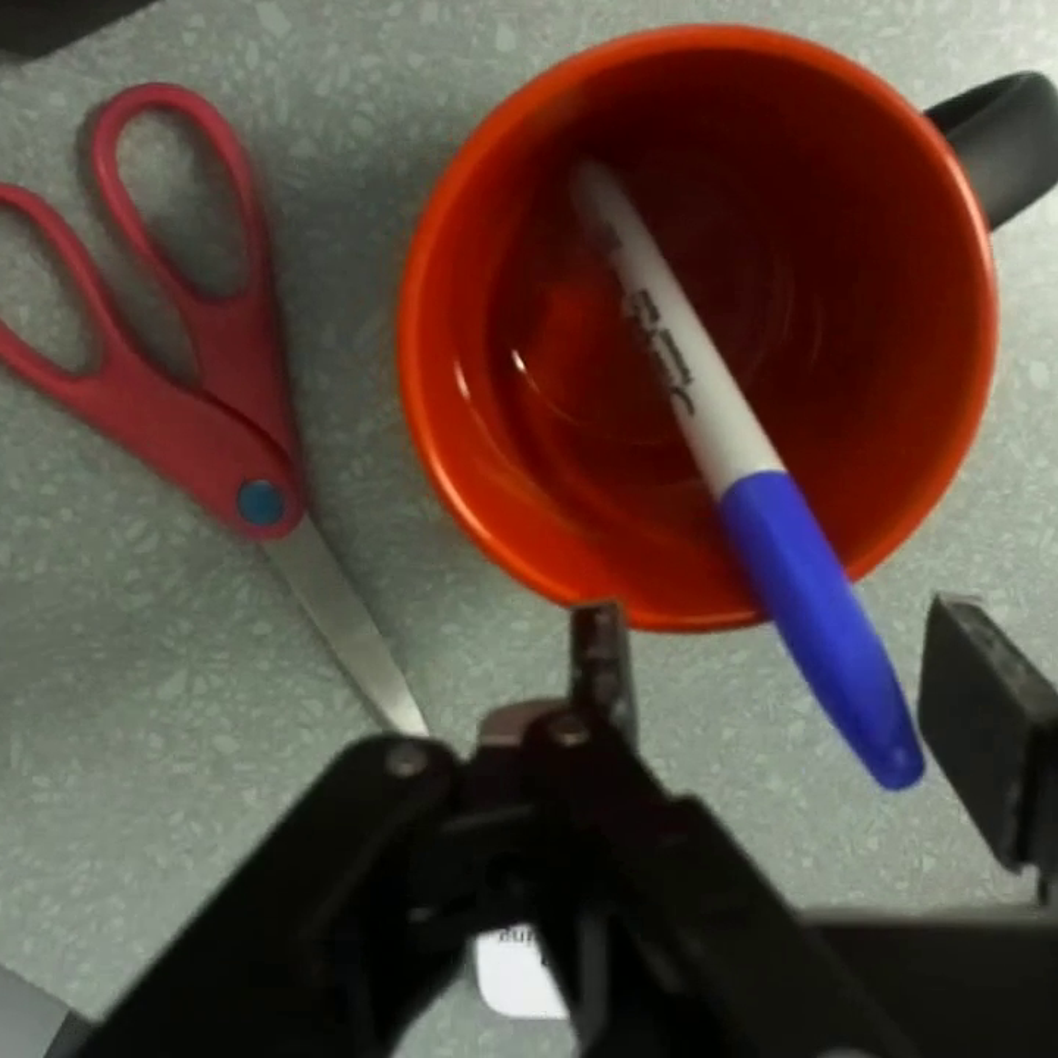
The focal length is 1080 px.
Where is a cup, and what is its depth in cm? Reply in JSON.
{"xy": [822, 196], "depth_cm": 18.6}
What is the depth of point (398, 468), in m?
0.242
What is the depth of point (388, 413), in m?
0.239
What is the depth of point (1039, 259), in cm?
23.7
